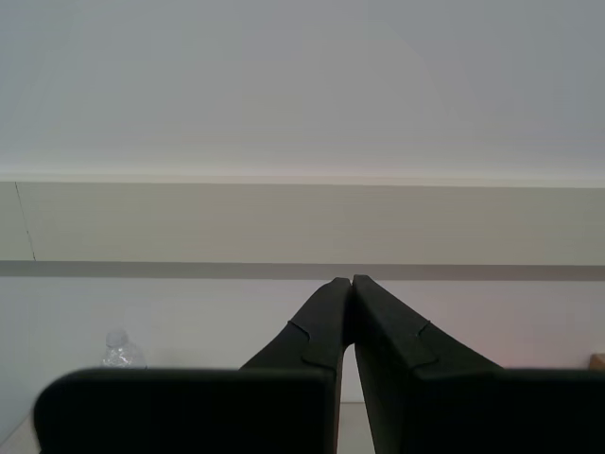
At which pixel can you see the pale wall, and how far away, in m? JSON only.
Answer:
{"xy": [302, 95], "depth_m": 0.420}

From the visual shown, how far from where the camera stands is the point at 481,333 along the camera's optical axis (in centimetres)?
53.3

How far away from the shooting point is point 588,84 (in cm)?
42.3

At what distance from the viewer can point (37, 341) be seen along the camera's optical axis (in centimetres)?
52.5

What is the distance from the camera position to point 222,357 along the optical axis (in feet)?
1.773

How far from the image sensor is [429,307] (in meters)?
0.518

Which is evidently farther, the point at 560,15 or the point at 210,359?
the point at 210,359

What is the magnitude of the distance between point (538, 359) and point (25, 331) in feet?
2.449

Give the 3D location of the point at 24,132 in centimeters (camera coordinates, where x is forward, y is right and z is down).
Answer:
(42.6, -33.2, -11.3)

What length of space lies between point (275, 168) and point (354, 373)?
13.49 inches

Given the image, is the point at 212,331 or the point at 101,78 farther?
the point at 212,331

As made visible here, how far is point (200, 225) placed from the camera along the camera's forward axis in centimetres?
45.2

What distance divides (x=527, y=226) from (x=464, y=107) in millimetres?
170

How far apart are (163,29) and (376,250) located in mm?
348

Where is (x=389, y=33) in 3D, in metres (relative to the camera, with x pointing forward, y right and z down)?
(0.402, 0.087, -0.215)

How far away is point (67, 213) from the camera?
44.2cm

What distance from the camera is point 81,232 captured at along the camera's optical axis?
0.451 m
